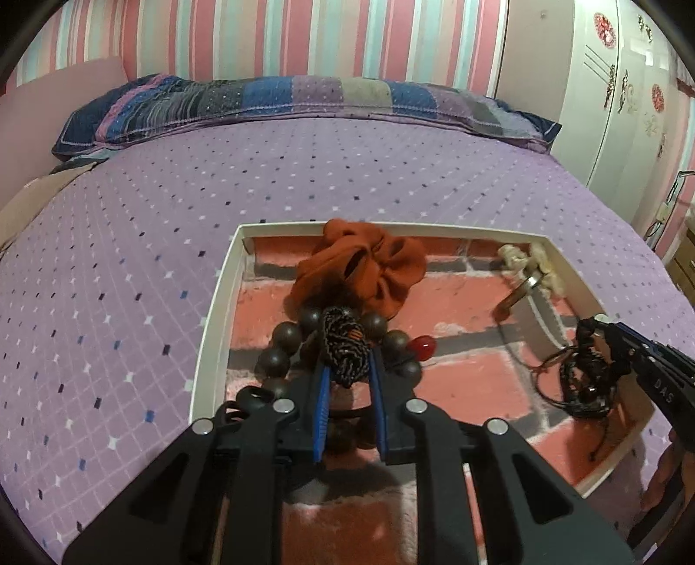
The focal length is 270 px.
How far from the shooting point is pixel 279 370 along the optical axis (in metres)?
0.138

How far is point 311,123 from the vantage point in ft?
2.111

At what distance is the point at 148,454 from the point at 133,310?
0.401 feet

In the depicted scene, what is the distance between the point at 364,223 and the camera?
200mm

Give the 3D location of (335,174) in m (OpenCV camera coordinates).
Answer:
(-0.019, -0.157, 0.359)

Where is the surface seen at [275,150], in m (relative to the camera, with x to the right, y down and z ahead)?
(-0.136, -0.252, 0.442)

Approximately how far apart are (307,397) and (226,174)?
0.385m

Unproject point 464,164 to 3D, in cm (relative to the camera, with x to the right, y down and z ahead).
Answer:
(24.5, -25.5, 48.4)

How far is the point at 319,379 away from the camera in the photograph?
88 mm

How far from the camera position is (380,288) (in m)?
0.174

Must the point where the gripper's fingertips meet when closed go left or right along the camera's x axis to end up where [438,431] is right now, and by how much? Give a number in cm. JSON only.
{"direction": "right", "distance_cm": 2.4}

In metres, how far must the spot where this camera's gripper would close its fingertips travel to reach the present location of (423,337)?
0.047

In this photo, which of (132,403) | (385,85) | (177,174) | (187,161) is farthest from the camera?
(385,85)

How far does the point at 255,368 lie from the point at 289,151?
41.2 centimetres

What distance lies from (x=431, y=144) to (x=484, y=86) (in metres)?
1.182

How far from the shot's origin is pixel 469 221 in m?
0.308

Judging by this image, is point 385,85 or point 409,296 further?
point 385,85

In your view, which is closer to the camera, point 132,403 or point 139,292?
point 132,403

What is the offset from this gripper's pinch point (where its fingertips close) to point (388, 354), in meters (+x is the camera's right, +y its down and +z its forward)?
(0.023, 0.004, 0.017)

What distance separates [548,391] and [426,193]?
28.8cm

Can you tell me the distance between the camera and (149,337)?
155 millimetres

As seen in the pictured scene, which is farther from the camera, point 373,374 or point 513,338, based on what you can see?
point 513,338

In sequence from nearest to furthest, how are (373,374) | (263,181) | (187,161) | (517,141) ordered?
1. (373,374)
2. (263,181)
3. (187,161)
4. (517,141)

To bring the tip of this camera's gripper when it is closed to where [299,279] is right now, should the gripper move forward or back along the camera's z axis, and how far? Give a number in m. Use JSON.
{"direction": "forward", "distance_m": 0.034}

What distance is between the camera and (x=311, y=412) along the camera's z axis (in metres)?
0.073

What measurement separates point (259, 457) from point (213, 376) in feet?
0.303

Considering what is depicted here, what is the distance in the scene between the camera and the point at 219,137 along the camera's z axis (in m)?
0.544
